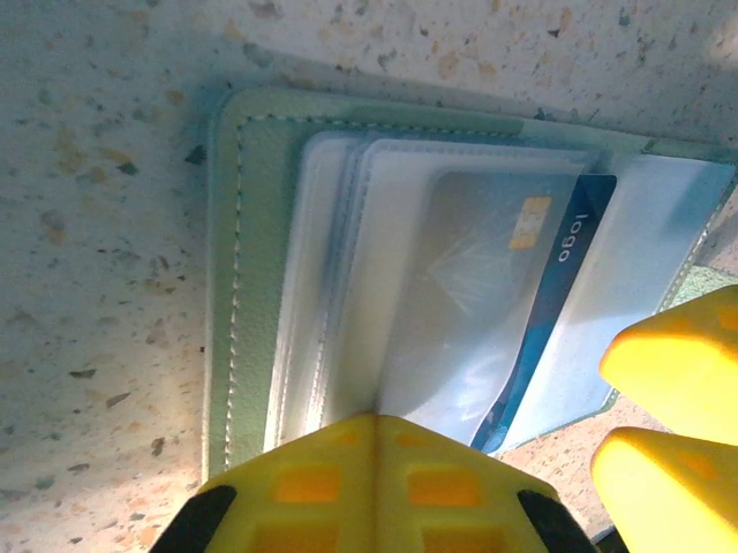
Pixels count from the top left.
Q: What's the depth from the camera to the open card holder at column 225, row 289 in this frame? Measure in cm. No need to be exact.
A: About 7 cm.
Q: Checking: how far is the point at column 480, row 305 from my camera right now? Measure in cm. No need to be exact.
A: About 9 cm.
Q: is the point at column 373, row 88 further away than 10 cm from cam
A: No
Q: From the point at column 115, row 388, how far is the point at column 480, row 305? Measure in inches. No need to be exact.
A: Roughly 3 in in a straight line.
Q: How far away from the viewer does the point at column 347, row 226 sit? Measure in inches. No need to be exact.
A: It's roughly 3 in from the lens.
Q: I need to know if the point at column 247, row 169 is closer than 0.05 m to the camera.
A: No
